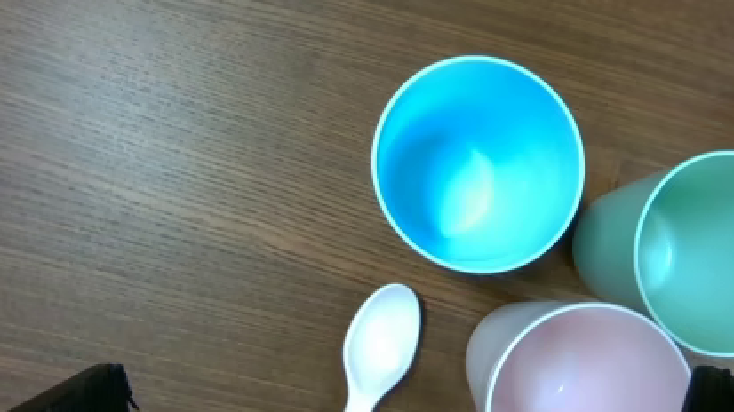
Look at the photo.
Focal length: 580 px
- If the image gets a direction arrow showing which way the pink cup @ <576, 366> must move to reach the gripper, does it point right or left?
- Left
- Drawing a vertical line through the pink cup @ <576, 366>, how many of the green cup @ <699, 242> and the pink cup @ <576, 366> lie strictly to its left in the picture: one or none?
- None
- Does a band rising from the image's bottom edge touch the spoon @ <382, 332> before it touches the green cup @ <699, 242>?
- Yes
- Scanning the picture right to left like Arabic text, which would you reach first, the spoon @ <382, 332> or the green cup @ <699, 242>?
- The green cup
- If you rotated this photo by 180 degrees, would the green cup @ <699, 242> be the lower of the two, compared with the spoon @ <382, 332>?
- Yes
